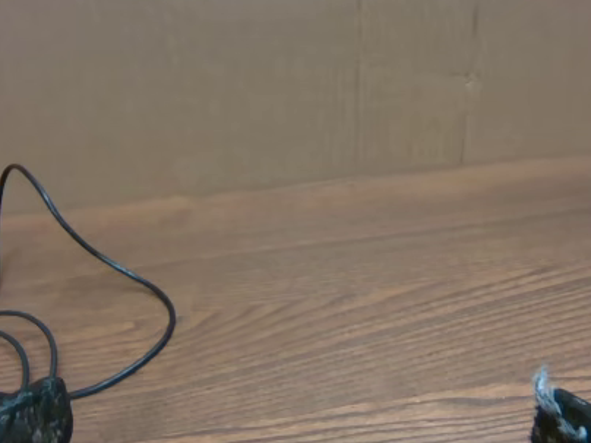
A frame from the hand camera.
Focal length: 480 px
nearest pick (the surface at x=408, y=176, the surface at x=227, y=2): The surface at x=227, y=2
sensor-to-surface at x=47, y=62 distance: 54.0 cm
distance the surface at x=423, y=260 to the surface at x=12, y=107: 49.0 cm
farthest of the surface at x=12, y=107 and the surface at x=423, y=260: The surface at x=12, y=107
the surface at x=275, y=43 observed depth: 56.0 cm
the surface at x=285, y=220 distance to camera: 54.3 cm
